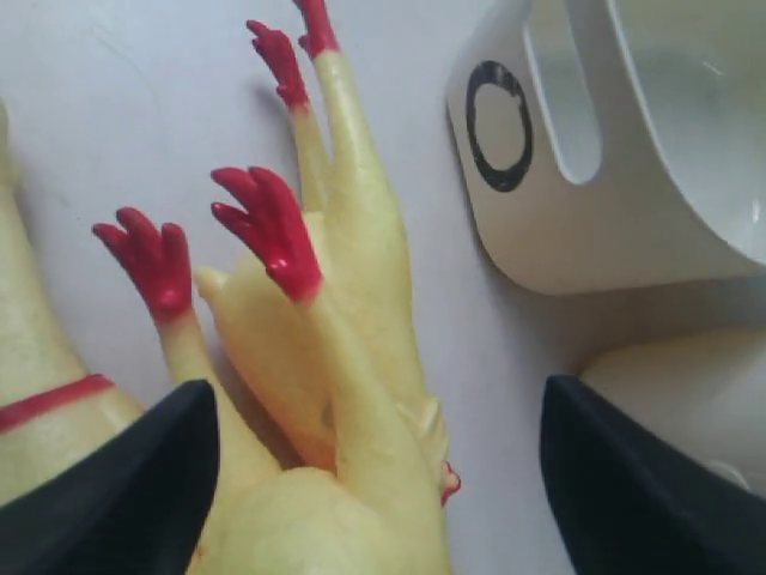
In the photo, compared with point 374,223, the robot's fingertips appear lower.
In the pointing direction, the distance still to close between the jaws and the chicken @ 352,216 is 4.3 in.
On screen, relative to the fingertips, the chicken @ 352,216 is higher.
